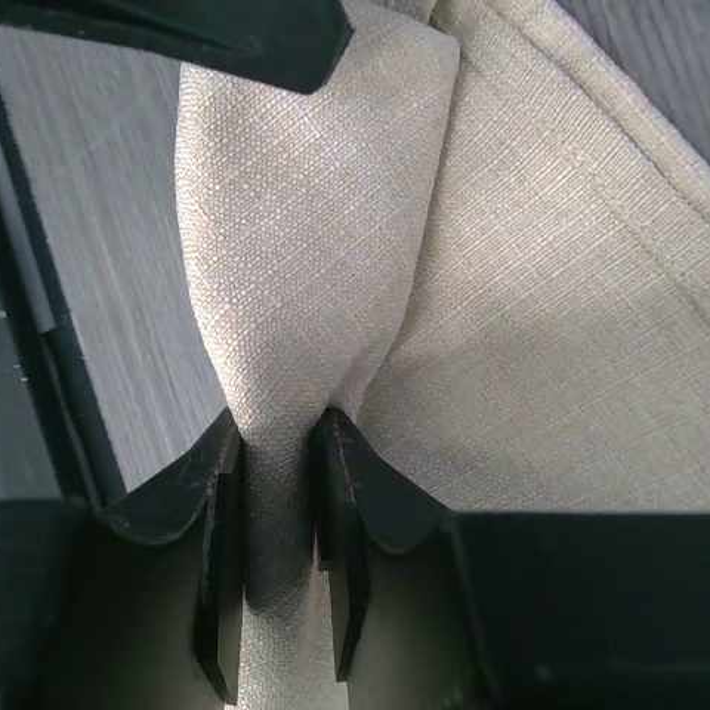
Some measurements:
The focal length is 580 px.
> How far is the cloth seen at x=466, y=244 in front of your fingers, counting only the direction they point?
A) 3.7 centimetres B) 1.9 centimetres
B) 1.9 centimetres
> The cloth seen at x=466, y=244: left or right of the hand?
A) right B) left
A) right
